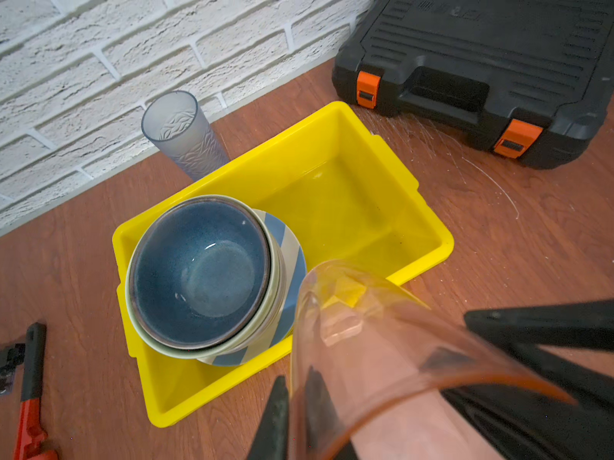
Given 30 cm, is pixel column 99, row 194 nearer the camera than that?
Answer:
No
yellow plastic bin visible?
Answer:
Yes
